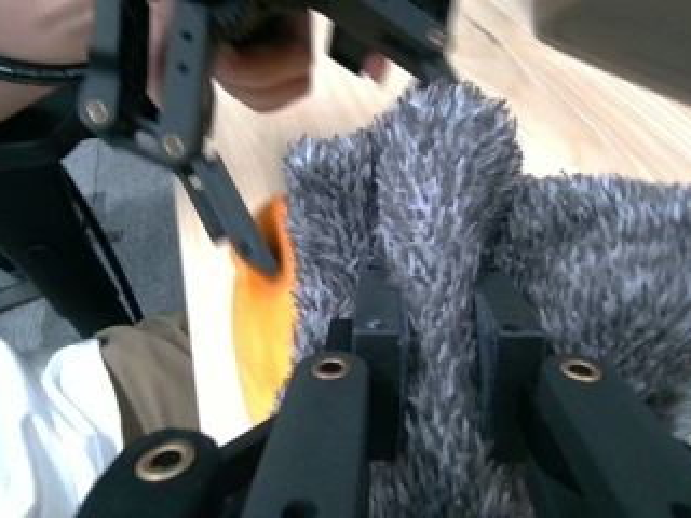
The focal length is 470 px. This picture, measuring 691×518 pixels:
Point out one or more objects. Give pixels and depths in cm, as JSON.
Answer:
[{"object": "grey fuzzy cloth", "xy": [527, 249], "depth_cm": 9.9}]

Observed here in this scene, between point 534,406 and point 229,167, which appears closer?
point 534,406

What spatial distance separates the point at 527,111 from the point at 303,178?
0.847 feet

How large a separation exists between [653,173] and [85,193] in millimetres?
1574

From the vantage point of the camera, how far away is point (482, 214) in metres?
0.088

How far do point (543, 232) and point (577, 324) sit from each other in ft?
0.069

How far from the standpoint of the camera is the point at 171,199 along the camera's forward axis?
1383 millimetres

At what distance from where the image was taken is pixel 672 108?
0.276 m

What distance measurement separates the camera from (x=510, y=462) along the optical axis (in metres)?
0.078

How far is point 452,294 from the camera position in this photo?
8.2cm

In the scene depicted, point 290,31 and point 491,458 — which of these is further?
point 290,31

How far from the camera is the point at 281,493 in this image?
0.161 feet

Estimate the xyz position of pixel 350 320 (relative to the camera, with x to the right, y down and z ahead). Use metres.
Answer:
(0.001, 0.012, 0.091)

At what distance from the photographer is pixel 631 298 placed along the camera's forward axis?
88 millimetres

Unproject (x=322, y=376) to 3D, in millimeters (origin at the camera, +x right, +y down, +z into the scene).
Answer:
(-3, 17, 68)

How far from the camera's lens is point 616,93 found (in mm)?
296

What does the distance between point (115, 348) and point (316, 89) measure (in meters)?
0.245

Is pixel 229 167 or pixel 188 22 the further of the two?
pixel 229 167
